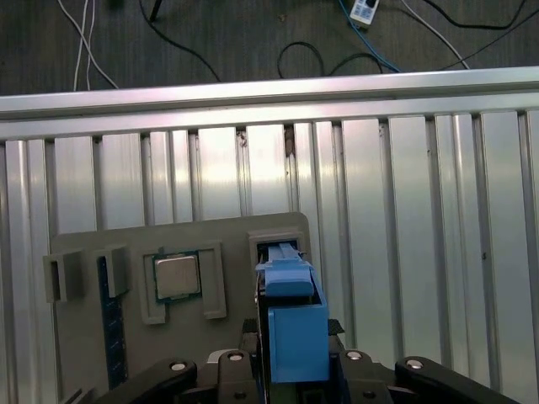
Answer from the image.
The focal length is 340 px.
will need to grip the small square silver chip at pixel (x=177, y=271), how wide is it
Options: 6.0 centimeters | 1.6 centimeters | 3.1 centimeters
3.1 centimeters
